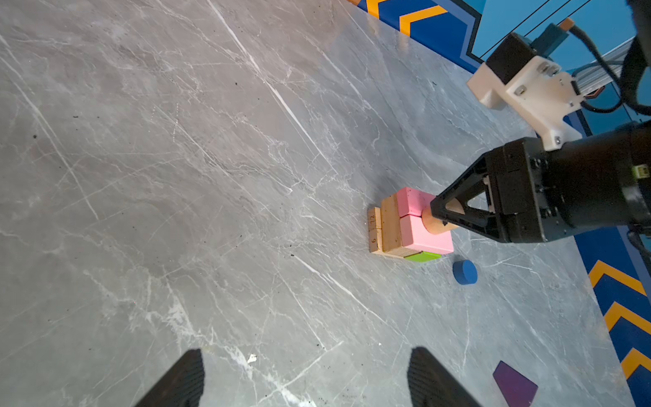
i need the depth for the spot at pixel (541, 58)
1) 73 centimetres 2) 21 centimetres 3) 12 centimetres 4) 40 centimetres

2

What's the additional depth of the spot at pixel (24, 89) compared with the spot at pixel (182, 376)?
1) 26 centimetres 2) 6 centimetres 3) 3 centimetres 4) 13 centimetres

4

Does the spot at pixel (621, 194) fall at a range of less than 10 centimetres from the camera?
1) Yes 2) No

2

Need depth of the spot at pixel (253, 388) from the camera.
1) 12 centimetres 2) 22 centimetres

2

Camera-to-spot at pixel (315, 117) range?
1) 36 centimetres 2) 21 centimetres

1

